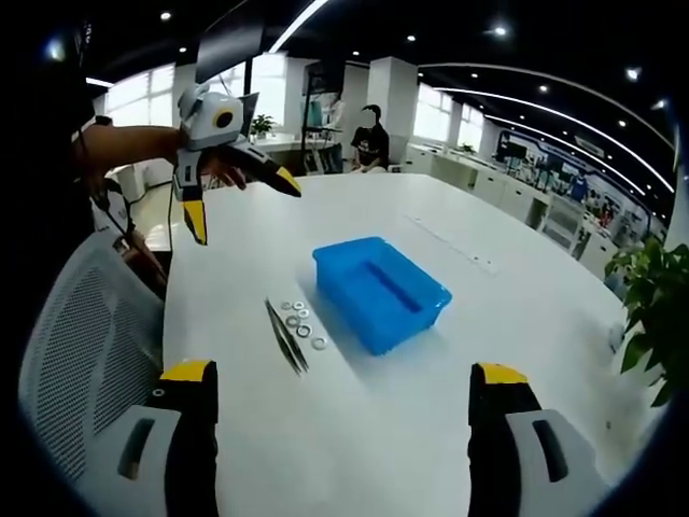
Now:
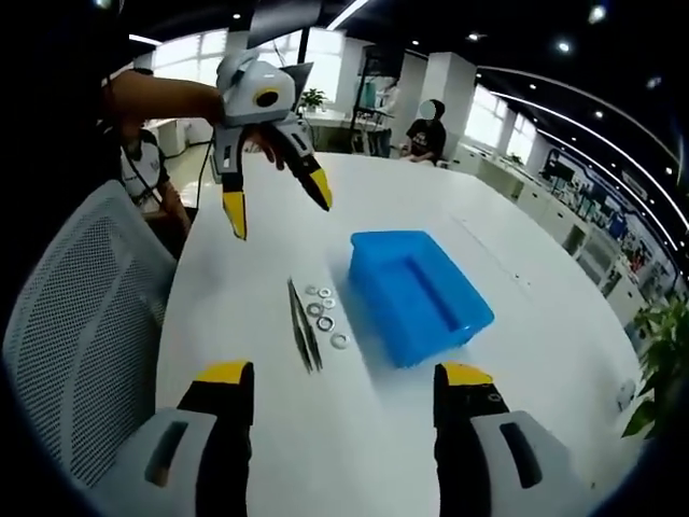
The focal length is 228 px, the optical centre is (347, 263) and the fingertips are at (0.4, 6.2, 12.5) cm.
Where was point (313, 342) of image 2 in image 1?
[296, 348]
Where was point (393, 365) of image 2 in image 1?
[369, 356]
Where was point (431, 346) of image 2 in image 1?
[400, 333]
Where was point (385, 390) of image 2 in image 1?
[366, 379]
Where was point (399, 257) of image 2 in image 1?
[359, 263]
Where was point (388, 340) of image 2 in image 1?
[361, 336]
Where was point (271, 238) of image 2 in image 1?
[242, 265]
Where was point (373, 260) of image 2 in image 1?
[336, 270]
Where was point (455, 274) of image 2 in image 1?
[412, 268]
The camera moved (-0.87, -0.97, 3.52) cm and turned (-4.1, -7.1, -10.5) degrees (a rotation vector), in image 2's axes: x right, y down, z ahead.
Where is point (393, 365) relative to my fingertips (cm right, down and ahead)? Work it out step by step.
In image 1: (369, 356)
Lens distortion: too large to triangulate
Depth by eye ≈ 21.3 cm
Right of the camera ≈ 4.7 cm
Down from the camera ≈ 10.4 cm
From the fingertips = (right, down, depth) - fingertips = (4.7, 10.4, 21.3) - (0.4, 6.2, 12.5) = (4.3, 4.2, 8.8) cm
Between the fingers? no
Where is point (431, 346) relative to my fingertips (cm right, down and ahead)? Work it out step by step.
In image 1: (400, 333)
Lens distortion: too large to triangulate
Depth by eye ≈ 17.8 cm
Right of the camera ≈ 7.2 cm
Down from the camera ≈ 7.1 cm
From the fingertips = (right, down, depth) - fingertips = (7.2, 7.1, 17.8) - (0.4, 6.2, 12.5) = (6.8, 0.9, 5.3) cm
Between the fingers? no
